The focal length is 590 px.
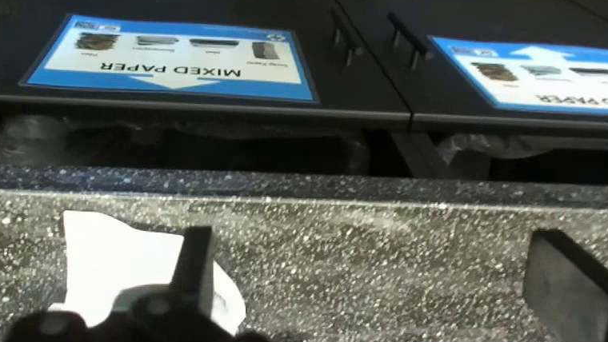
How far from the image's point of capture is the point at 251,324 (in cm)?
46.6

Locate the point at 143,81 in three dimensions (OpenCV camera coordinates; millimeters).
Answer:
(-162, -90, 582)

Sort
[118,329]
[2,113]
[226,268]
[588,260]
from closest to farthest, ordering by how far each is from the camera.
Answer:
[118,329] < [588,260] < [226,268] < [2,113]

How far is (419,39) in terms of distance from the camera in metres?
0.79

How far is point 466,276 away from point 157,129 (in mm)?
323

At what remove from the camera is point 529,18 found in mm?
948

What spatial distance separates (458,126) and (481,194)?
16.8cm

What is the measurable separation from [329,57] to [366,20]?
181 millimetres

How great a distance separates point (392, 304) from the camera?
47.5cm

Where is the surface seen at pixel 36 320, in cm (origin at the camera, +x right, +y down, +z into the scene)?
(-4.8, 2.7, 10.3)

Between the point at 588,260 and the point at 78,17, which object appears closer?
the point at 588,260

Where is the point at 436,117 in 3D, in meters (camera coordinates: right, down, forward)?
(0.130, -0.053, 0.592)

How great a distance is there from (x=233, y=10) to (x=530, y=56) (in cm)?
40.2

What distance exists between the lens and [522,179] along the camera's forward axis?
66.7 centimetres

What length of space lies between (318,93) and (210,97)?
112 mm

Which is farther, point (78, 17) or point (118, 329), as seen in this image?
point (78, 17)

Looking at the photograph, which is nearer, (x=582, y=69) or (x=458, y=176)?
(x=458, y=176)

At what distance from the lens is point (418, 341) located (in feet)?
1.65

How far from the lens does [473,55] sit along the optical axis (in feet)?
2.50

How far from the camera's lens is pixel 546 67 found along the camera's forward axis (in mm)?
748

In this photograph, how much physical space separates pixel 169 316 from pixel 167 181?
1.006 feet

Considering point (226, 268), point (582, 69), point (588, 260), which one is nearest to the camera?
point (588, 260)

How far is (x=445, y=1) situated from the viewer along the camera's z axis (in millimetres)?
986
